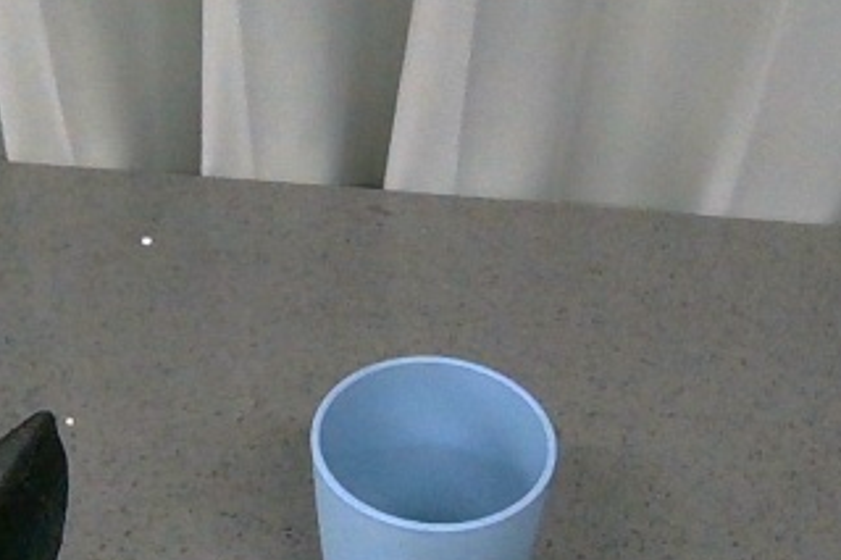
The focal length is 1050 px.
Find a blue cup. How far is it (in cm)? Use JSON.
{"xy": [434, 453], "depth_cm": 38.5}
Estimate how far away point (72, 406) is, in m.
0.492
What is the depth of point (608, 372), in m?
0.525
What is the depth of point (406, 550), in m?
0.308
